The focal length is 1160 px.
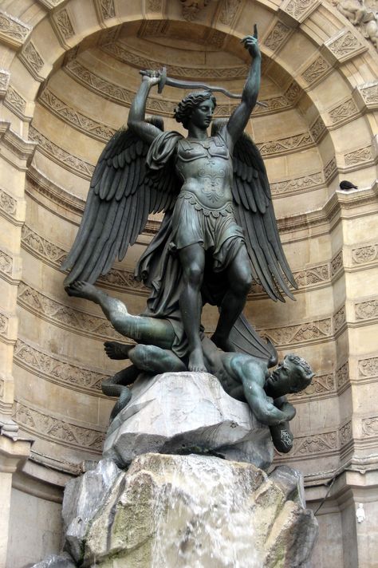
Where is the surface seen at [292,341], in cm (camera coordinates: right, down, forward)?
(98, 54, 1099)

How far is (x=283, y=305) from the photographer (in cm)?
1120

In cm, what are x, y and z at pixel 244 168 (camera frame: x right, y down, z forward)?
(51, -106, 1074)

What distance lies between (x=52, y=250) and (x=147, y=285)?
1.17 metres

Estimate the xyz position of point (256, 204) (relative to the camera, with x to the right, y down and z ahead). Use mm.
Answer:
(623, -733, 10742)

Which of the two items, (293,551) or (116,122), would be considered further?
(116,122)

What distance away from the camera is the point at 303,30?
1147 cm

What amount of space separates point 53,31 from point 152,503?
16.2ft

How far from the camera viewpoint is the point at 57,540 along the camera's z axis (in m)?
9.56

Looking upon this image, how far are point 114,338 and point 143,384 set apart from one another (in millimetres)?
1581

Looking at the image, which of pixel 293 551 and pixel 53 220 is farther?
pixel 53 220

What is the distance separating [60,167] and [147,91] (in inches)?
63.0

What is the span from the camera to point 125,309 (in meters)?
9.82

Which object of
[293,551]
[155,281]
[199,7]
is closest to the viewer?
[293,551]

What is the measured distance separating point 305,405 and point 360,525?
1.49 metres

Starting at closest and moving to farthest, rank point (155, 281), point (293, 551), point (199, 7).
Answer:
1. point (293, 551)
2. point (155, 281)
3. point (199, 7)

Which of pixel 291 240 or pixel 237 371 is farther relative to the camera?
pixel 291 240

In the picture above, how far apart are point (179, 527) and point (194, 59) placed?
5.72 m

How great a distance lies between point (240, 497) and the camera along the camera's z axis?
8.41 metres

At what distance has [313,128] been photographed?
1176 cm

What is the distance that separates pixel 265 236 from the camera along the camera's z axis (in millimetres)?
10750

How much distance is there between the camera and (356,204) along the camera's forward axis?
35.8 feet

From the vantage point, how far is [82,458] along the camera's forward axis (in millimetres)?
10227
